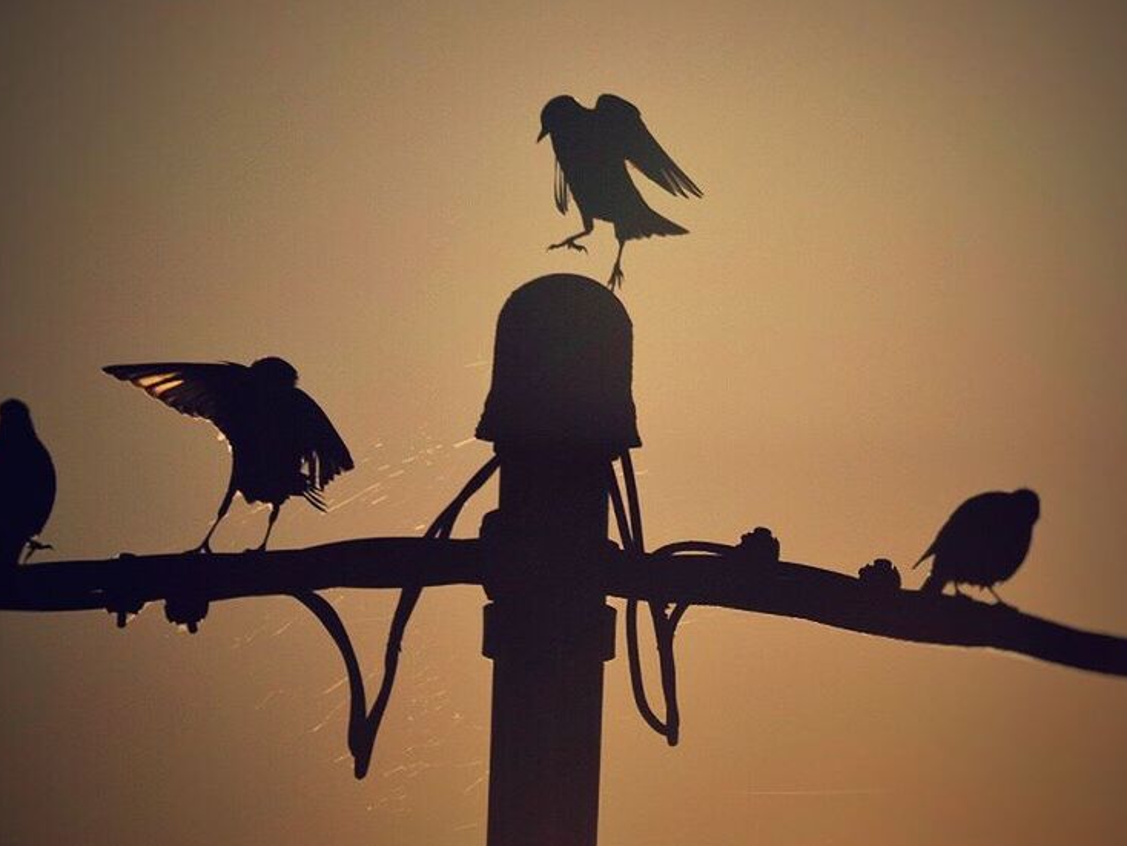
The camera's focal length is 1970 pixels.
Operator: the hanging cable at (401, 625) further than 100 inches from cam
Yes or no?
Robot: No.
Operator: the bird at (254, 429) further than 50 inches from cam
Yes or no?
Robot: Yes.
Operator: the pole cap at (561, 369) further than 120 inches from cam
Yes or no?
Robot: No.
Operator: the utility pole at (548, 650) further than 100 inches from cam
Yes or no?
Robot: No.
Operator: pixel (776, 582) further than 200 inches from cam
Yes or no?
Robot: No.
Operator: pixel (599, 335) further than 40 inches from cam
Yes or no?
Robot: Yes.
